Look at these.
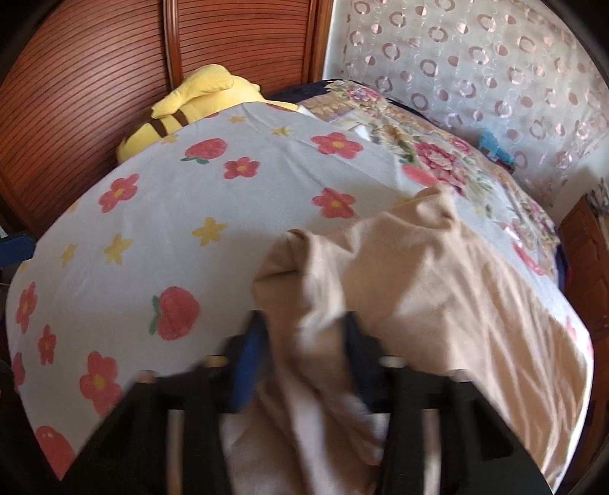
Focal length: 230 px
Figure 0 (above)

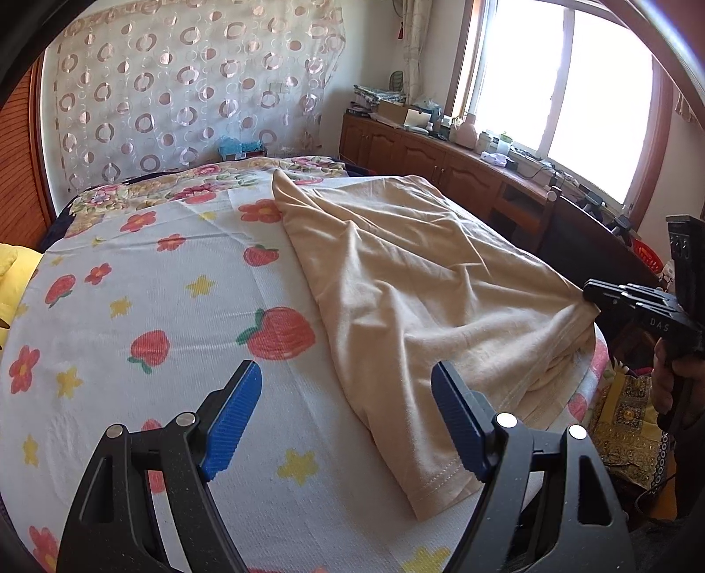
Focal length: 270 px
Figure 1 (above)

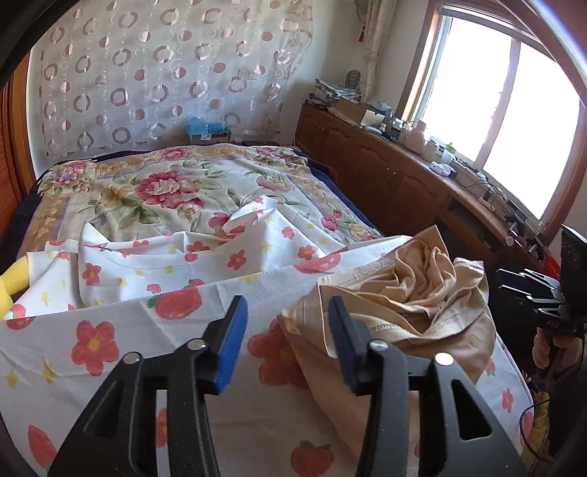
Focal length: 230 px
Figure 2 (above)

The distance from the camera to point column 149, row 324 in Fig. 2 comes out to 158 millimetres.
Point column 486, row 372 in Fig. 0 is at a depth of 89 millimetres.
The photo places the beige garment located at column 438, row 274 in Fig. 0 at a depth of 112 millimetres.
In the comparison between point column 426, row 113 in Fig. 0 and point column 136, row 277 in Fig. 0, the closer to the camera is point column 136, row 277 in Fig. 0.
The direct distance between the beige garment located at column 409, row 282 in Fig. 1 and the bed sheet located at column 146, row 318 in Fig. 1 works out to 210 millimetres.
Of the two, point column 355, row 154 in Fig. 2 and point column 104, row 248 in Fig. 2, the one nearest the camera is point column 104, row 248 in Fig. 2.
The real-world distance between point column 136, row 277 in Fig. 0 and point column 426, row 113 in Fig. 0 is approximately 1900 millimetres.
